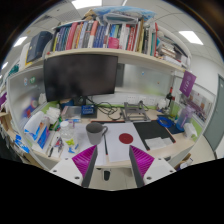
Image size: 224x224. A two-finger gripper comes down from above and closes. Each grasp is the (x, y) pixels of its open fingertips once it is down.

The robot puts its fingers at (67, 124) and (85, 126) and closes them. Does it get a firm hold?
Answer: No

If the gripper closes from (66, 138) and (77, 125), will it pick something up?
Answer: No

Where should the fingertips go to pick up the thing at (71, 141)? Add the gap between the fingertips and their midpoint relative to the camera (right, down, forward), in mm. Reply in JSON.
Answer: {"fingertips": [[59, 126], [76, 131]], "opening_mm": 89, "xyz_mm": [-184, 72, 319]}

